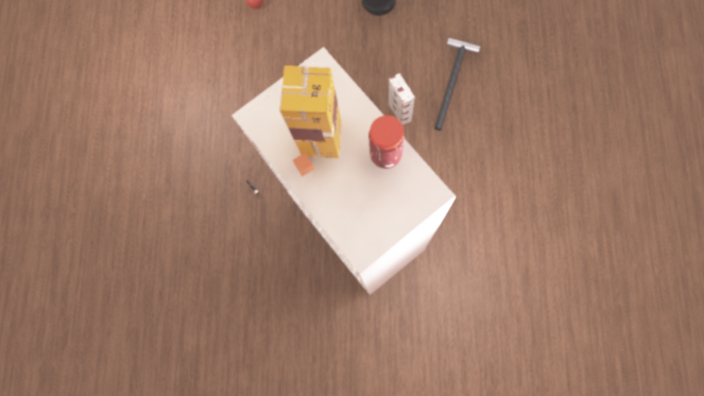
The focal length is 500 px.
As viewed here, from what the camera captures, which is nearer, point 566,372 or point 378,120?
point 378,120

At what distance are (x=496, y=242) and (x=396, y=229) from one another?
0.783 meters

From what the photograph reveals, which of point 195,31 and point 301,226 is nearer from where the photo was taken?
point 301,226

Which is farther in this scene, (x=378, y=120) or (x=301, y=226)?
(x=301, y=226)

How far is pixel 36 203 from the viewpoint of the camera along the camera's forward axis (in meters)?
1.695

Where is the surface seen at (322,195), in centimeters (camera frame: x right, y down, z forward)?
(-5.4, -0.4, 91.5)

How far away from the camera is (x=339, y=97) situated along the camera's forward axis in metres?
0.961

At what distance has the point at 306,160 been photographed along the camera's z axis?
904 millimetres

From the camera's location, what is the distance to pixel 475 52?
1.718 meters

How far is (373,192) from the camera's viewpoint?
0.911 metres

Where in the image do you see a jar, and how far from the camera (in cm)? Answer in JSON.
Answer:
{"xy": [385, 141], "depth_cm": 81.0}

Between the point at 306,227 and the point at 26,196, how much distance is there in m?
0.952

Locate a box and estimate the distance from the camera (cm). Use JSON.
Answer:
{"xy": [400, 99], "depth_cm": 152.2}

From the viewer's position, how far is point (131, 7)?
185.7 cm

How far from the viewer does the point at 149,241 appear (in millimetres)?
1640

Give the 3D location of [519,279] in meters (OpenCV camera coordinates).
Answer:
(0.525, 0.256, 1.538)

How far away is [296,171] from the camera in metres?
0.930

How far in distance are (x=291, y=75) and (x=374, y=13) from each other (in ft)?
3.752

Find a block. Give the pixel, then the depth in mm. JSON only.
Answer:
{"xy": [303, 164], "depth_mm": 903}

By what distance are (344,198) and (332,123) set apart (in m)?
0.158
